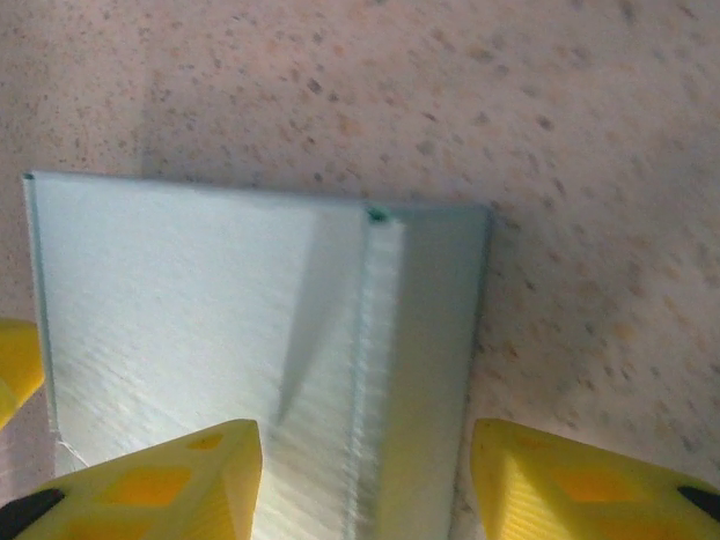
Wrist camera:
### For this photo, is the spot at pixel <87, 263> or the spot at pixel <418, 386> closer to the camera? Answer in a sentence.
The spot at pixel <418, 386> is nearer the lens.

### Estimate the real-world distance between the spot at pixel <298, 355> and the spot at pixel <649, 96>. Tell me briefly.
Estimated: 83mm.

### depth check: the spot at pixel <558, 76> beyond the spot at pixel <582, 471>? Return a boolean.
true

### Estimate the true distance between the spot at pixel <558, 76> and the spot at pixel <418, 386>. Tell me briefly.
About 69mm, straight-line.

